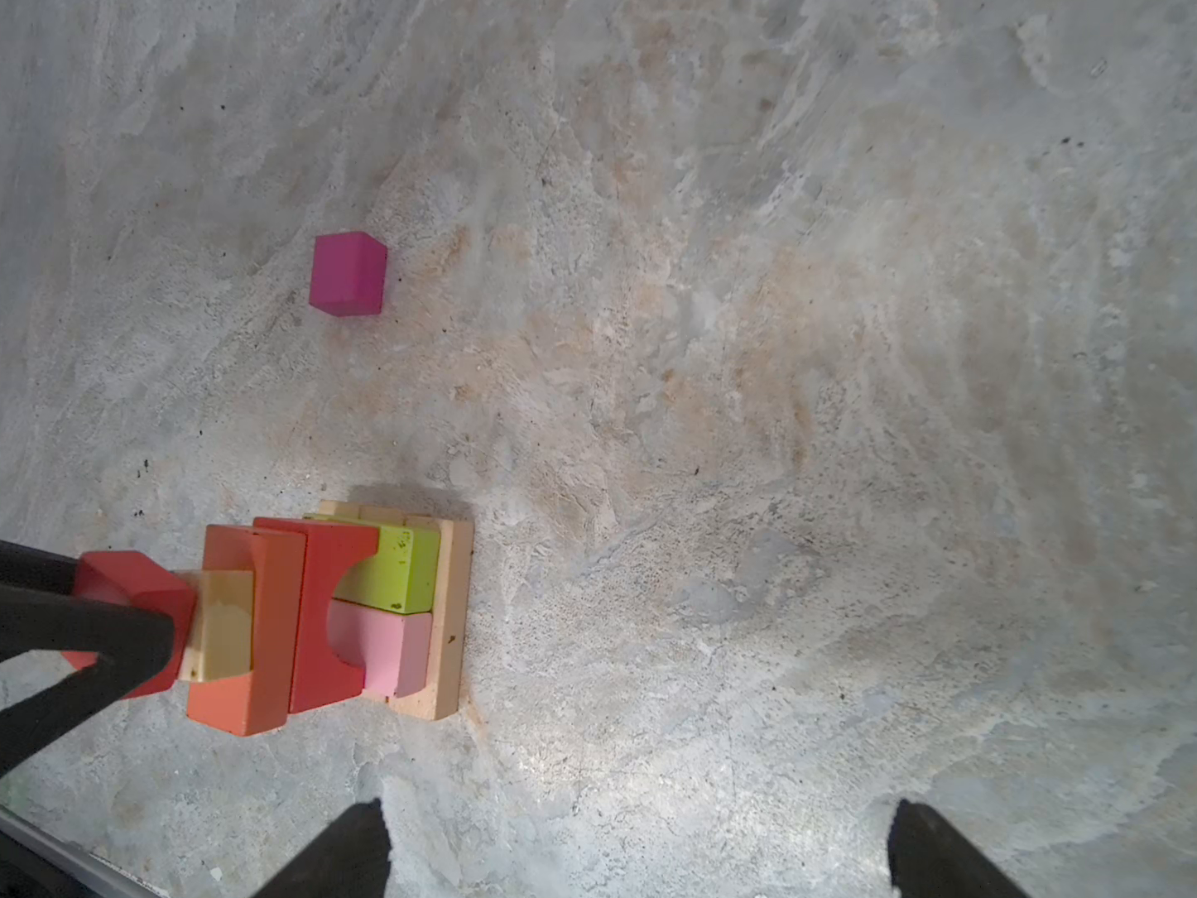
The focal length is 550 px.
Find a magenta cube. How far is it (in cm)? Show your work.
Position in the image: (346, 274)
Opposite edges: (312, 270), (385, 278)
Apparent span = sqrt((385 - 312)^2 + (278 - 270)^2) = 73 px
Actual span ≈ 3.3 cm
Depth = focal length * actual span / apparent span = 550 * 3.3 / 73 = 24.9 cm
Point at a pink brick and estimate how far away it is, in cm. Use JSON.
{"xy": [392, 659], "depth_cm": 21.0}
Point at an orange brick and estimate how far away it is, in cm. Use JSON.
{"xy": [275, 636], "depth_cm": 17.9}
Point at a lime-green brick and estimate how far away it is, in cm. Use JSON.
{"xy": [407, 569], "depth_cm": 21.0}
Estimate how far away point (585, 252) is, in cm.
22.2
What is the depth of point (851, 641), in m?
0.179
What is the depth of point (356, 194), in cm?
27.0
